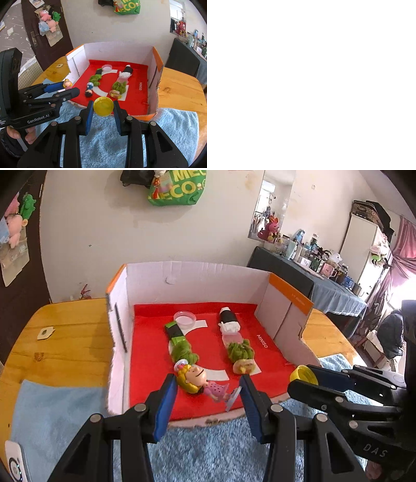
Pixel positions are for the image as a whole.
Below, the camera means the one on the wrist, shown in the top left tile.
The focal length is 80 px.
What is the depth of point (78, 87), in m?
0.25
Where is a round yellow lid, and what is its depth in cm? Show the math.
Pixel: (103, 107)
Edges: (101, 116), (104, 96)
Span in the image = sqrt((104 - 101)^2 + (116 - 96)^2) = 20 px
True span: about 2.8 cm
Distance = focal length * true span / span in the image = 80 * 2.8 / 20 = 11.2 cm
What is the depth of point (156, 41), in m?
0.80
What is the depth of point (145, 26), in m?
0.72
